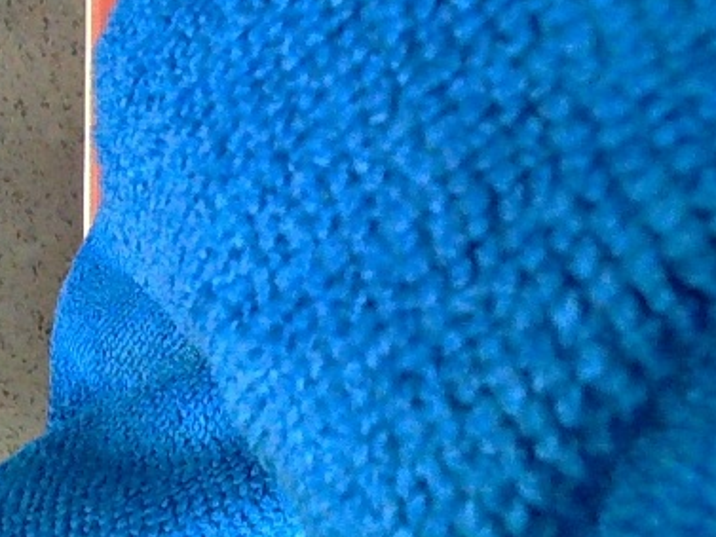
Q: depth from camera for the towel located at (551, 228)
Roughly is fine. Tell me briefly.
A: 6 cm from the camera.
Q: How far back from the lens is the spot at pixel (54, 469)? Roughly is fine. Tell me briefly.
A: It's roughly 10 cm from the lens.
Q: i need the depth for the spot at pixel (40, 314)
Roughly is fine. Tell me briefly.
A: About 31 cm from the camera.
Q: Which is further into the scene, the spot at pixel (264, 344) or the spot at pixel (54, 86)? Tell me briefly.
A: The spot at pixel (54, 86) sits farther back.
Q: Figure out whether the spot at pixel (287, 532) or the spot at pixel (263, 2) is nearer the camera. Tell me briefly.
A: Should be the spot at pixel (263, 2).
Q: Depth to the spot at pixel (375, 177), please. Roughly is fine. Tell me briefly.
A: Maybe 6 cm.
